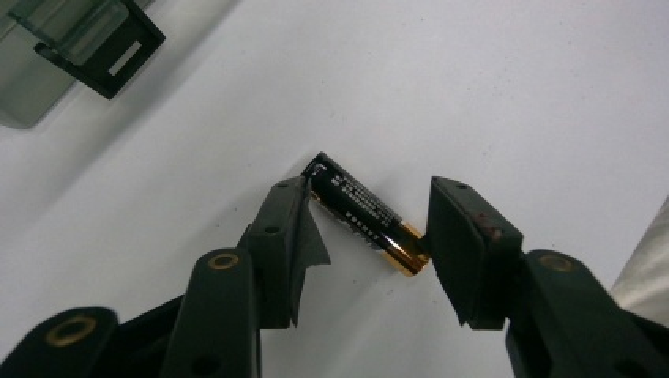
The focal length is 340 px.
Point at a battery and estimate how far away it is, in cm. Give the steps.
Pixel: (340, 192)
Edge pixels: (308, 167), (425, 265)
Apparent span = √((425 - 308)² + (265 - 167)²) = 153 px
Real span ≈ 4.8 cm
Depth = focal length × real span / apparent span = 340 × 4.8 / 153 = 10.7 cm
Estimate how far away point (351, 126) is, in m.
0.121
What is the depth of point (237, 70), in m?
0.117
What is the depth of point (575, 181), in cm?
13.2
